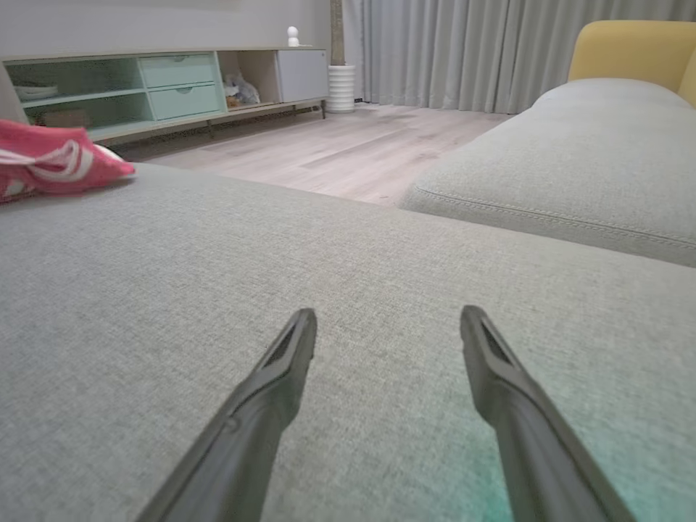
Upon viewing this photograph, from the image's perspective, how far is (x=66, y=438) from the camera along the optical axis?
109 mm

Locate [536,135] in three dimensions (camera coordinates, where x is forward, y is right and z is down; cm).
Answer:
(55.8, 30.0, -20.1)

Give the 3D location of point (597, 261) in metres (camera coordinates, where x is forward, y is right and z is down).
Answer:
(0.198, 0.147, 0.000)

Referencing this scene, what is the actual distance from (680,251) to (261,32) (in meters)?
3.058

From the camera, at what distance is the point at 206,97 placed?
2.150 metres

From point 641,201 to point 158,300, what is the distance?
44.4 centimetres

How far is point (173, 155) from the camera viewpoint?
6.819 ft

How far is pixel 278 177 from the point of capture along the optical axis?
1651 millimetres

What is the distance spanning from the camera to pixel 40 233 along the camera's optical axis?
0.832 feet

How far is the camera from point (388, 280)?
0.174m

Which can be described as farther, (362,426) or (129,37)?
(129,37)

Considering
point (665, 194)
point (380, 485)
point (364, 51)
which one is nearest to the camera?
point (380, 485)

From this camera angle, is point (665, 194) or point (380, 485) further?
point (665, 194)

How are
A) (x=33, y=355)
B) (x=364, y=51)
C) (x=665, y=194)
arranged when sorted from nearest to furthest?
(x=33, y=355), (x=665, y=194), (x=364, y=51)

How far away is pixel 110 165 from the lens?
0.345 m

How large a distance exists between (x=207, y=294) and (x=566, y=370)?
153mm

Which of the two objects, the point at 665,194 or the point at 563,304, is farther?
the point at 665,194

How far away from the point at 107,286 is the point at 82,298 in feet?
0.039

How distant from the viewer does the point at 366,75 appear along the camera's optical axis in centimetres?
373.0

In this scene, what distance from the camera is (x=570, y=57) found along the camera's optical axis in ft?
8.945

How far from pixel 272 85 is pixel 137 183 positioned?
2499mm

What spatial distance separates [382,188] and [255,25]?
195.8cm

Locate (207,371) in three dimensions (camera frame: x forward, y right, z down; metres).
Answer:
(0.128, -0.049, 0.039)
